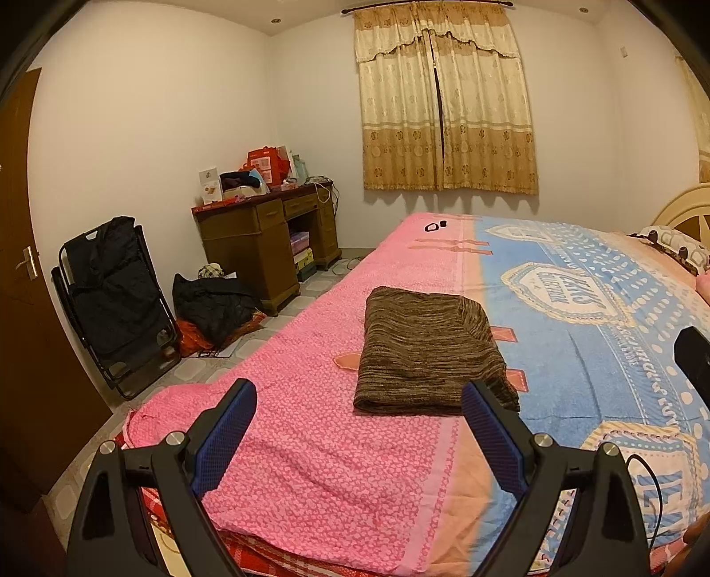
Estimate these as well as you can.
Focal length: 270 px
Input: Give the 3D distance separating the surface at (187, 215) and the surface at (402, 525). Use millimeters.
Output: 2011 mm
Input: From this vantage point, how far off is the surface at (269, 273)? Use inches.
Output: 67.9 in
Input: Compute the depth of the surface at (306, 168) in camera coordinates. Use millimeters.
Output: 2405 mm
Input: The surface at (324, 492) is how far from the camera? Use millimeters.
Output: 213 mm
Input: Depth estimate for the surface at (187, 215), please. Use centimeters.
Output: 156.0 cm
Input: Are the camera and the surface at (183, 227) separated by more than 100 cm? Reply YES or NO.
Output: YES
